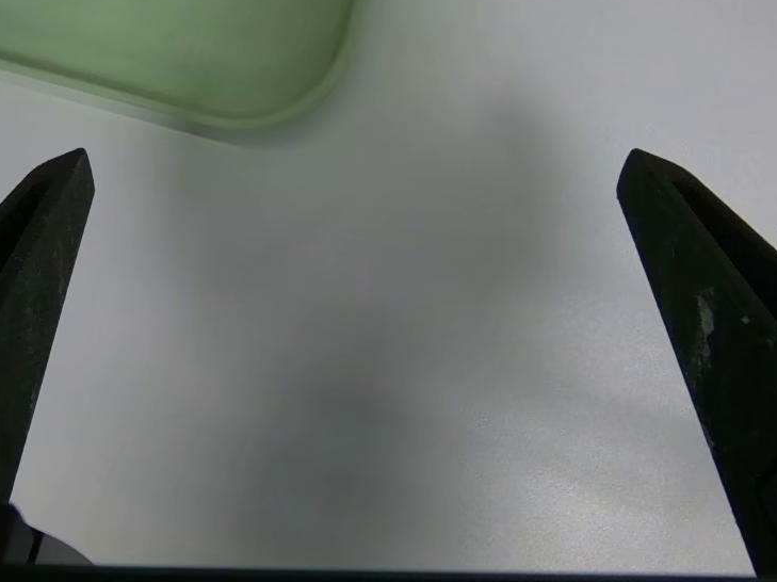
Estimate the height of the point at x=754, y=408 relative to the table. approximately 12.2 cm
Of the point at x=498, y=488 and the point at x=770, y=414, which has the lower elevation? the point at x=498, y=488
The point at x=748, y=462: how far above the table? approximately 12.0 cm
